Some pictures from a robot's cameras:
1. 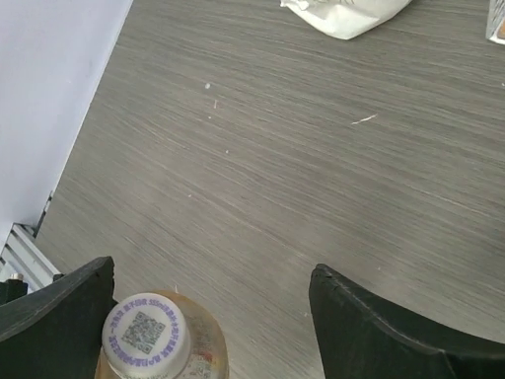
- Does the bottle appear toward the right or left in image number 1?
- Left
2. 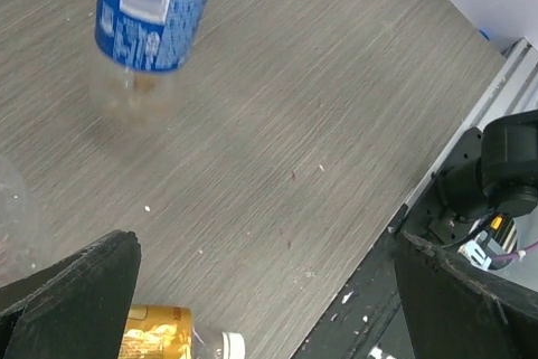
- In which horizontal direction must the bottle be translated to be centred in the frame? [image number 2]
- Right
